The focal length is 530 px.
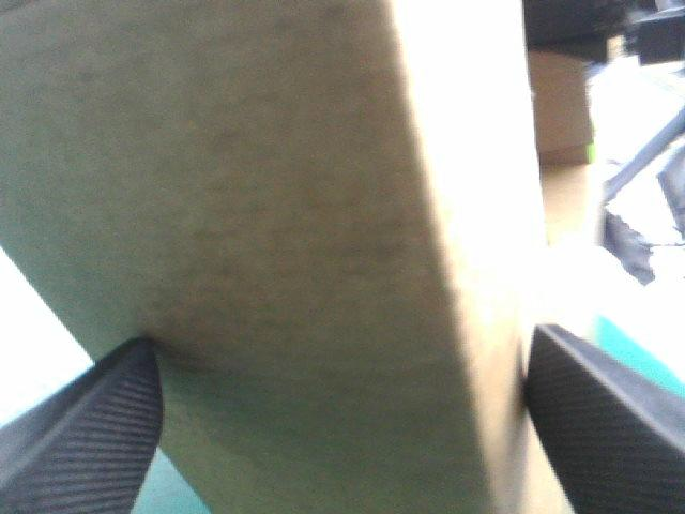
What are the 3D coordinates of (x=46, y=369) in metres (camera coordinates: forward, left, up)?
(0.359, 0.196, -0.094)

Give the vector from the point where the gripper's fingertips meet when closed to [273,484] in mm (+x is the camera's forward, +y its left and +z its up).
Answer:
(21, 19, -36)

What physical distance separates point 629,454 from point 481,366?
0.025 m

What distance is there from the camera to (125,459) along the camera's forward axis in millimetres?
101

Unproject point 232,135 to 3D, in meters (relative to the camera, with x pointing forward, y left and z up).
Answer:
(0.077, 0.015, 0.014)

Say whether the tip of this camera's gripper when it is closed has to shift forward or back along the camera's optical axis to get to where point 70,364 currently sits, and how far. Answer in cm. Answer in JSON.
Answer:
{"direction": "forward", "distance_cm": 24.7}

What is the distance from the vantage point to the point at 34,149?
9.5 cm

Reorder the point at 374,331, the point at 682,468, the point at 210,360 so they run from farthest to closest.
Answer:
1. the point at 210,360
2. the point at 374,331
3. the point at 682,468

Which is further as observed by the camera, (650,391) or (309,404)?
(309,404)

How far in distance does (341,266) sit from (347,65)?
0.032m

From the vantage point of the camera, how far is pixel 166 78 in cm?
7.5

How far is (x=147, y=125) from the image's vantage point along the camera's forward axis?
0.267ft

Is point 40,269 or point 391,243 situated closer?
point 391,243

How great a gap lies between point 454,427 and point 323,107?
6.3cm

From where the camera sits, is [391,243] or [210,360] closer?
[391,243]

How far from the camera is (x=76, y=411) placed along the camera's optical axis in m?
0.086

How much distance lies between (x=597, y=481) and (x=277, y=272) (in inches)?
2.61

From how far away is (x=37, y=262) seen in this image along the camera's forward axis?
11.8 cm

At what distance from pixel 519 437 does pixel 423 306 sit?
57 mm

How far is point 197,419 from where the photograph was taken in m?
0.134

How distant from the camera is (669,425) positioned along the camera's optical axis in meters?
0.076

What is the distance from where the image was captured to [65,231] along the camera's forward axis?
0.106 m

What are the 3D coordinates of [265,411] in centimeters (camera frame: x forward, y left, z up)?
(11.9, 1.6, -4.1)

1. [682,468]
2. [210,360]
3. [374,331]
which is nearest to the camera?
[682,468]

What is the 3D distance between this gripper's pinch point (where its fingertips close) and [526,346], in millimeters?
43

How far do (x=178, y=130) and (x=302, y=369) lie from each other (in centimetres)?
5.2

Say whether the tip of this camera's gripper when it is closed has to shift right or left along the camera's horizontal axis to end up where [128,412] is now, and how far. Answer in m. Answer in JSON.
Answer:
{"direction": "left", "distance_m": 0.042}
